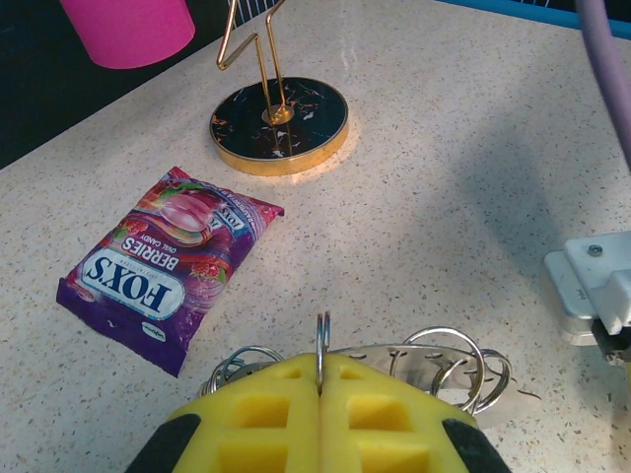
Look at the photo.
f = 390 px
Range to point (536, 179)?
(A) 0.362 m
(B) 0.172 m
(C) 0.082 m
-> (A) 0.362 m
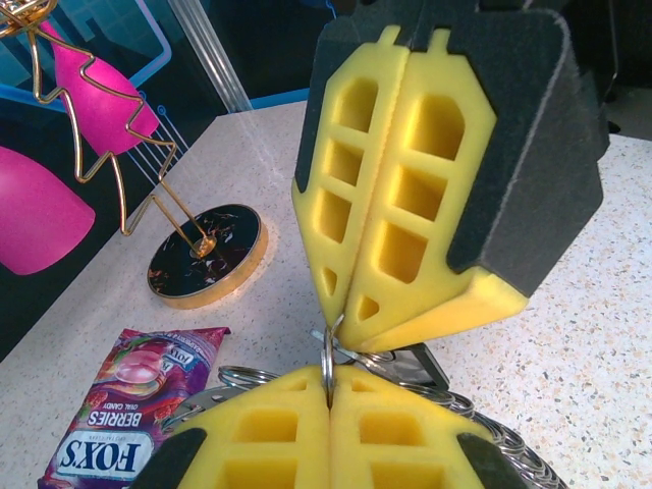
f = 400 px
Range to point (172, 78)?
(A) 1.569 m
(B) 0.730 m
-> (B) 0.730 m
